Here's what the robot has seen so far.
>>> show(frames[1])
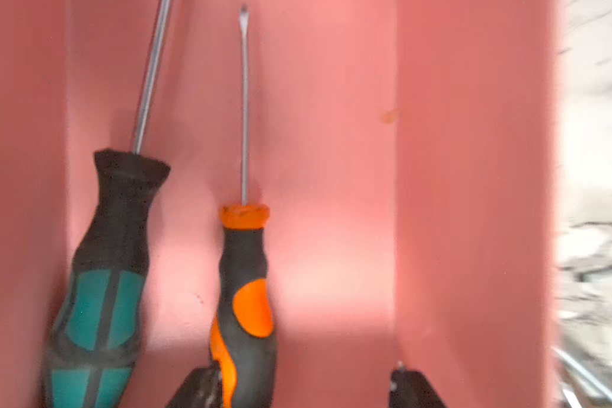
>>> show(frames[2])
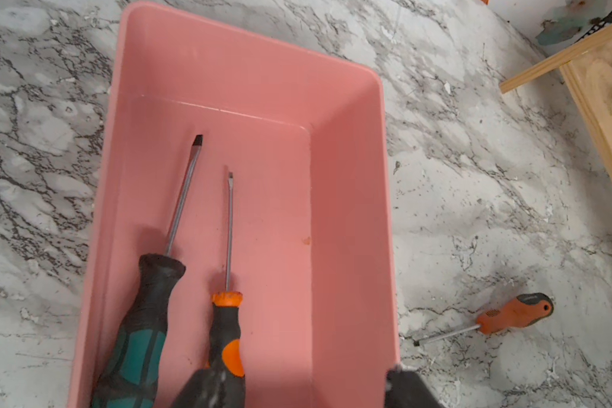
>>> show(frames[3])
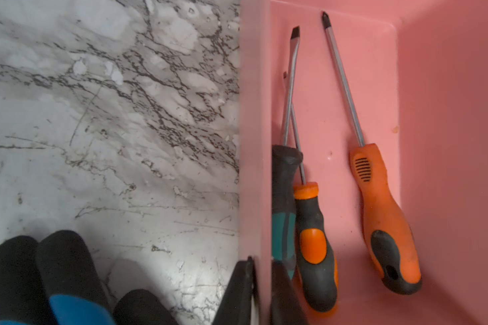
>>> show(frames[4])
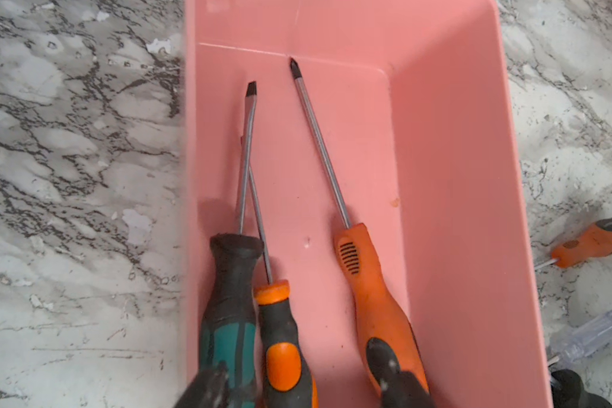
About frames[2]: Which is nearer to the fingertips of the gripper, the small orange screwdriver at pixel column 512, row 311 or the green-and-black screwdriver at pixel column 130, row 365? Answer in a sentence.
Of the small orange screwdriver at pixel column 512, row 311 and the green-and-black screwdriver at pixel column 130, row 365, the fingers are closer to the green-and-black screwdriver.
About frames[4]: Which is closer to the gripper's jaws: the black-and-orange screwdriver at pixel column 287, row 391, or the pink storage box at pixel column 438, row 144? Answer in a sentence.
Relative to the fingertips, the closer of the black-and-orange screwdriver at pixel column 287, row 391 and the pink storage box at pixel column 438, row 144 is the black-and-orange screwdriver.
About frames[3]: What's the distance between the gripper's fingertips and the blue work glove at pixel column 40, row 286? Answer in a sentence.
The blue work glove at pixel column 40, row 286 lies roughly 106 mm from the fingertips.
